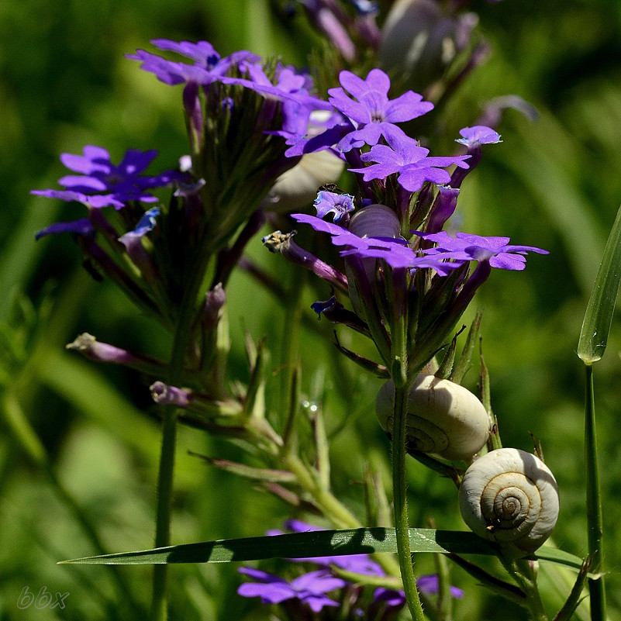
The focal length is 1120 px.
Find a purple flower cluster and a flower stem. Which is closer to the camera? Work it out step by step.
Purple flower cluster: at (429, 257), depth ~ 13.8 cm
Flower stem: at (172, 436), depth ~ 17.3 cm
Depths: 13.8 < 17.3
Closer to the camera: purple flower cluster
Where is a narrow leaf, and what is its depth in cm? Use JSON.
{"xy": [320, 547], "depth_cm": 15.0}
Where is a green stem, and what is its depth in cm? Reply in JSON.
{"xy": [404, 503], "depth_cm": 14.1}
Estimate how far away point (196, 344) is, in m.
0.186
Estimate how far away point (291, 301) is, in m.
0.224
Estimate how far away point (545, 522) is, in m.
0.146
